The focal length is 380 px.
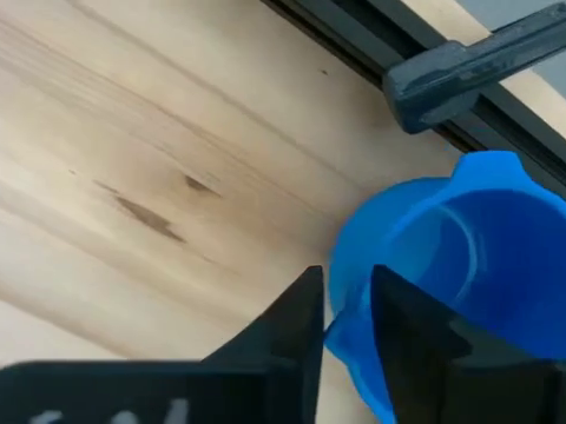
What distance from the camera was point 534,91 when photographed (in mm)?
133

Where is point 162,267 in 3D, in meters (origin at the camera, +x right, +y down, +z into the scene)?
(-0.045, 0.021, 0.146)

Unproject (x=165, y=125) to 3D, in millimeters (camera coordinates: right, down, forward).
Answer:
(-41, -30, 137)

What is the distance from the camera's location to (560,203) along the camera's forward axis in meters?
0.10

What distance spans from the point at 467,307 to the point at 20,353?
0.562 ft

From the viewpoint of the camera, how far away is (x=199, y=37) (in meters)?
0.13

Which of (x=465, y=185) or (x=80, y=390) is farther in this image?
(x=465, y=185)

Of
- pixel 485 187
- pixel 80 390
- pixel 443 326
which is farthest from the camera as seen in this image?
pixel 485 187

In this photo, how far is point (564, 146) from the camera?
0.446ft

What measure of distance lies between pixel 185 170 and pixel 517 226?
11.7 cm

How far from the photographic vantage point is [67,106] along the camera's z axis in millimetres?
133

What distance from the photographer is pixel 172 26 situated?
0.13 metres

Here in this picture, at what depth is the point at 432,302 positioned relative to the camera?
7.8 cm

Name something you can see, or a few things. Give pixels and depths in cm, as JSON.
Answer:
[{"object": "light blue cup", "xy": [476, 277], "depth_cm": 14.8}]

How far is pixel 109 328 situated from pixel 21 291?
3.2 centimetres

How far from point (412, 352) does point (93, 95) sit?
126mm

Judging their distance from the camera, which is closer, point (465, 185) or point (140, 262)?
point (465, 185)

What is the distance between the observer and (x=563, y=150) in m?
0.14
